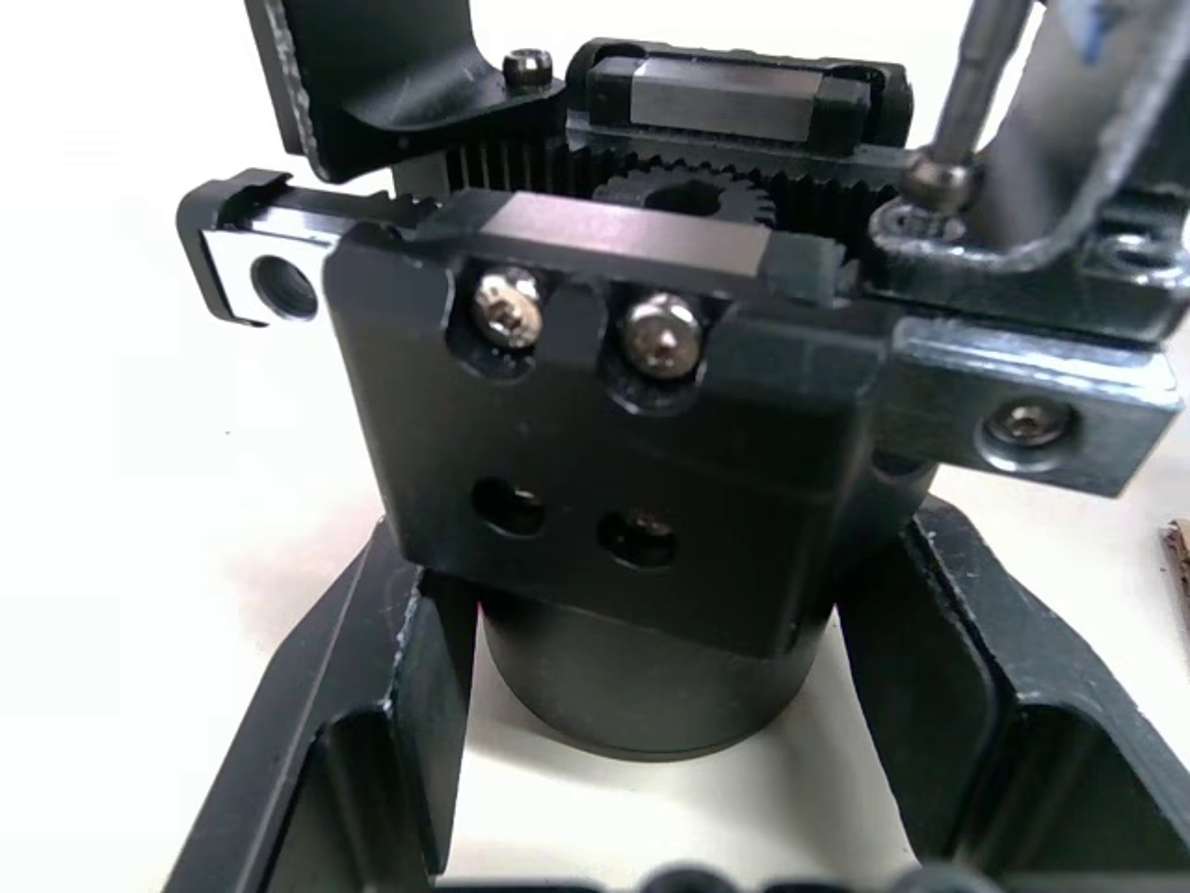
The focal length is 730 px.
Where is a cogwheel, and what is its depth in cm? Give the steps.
Location: (679, 190)
Edge pixels: (611, 179), (772, 203)
Size in pixels = sqrt((772 - 611)^2 + (203 - 179)^2) = 163 px
Real size: about 1.4 cm
Depth = focal length * real size / size in pixels = 730 * 1.4 / 163 = 6.3 cm
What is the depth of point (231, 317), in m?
0.069
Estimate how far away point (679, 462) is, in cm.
5.0
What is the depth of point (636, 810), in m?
0.084
